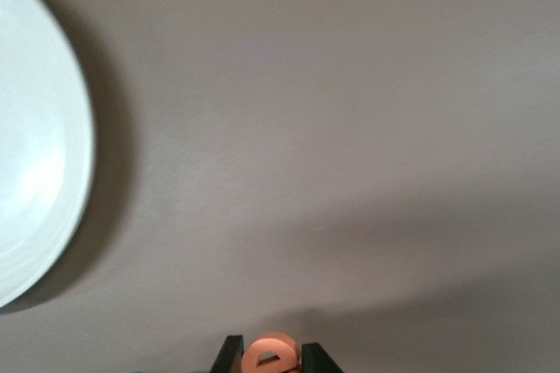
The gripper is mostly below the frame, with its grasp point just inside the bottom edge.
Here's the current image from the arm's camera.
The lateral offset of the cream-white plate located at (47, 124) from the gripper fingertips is 13.0 centimeters left.
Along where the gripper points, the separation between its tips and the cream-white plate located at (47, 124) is 5.0 centimeters.
